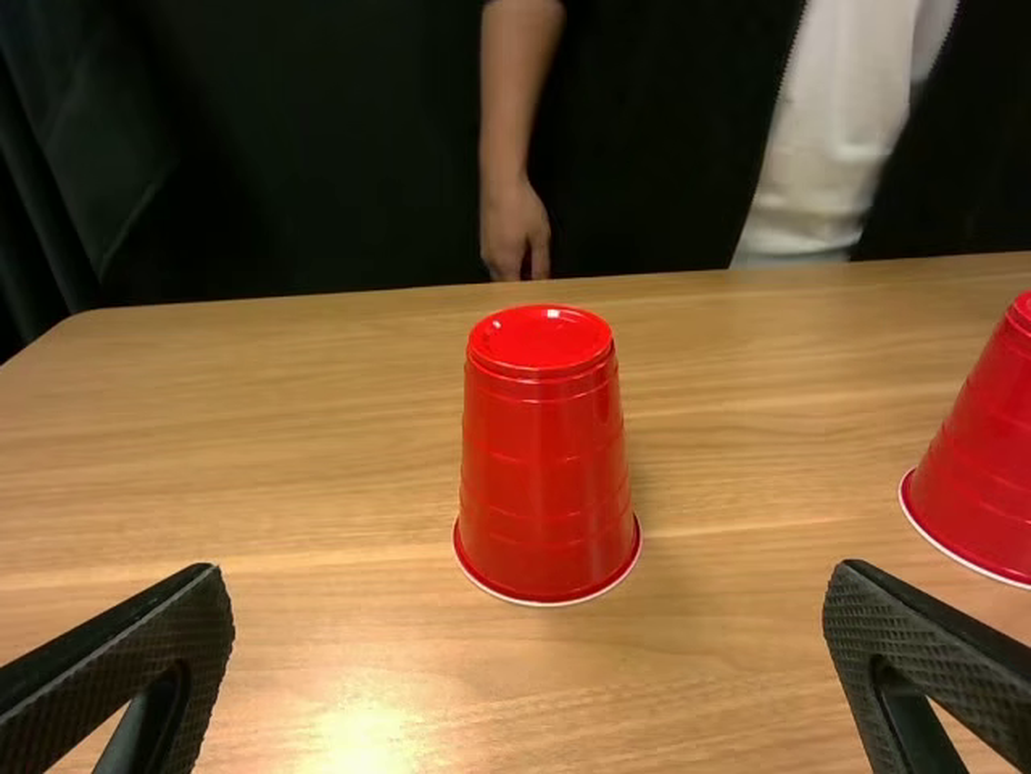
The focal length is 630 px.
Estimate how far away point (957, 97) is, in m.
0.59
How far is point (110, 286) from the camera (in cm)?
65.5
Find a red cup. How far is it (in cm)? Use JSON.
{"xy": [545, 528], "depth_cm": 24.8}
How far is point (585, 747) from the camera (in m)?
0.23
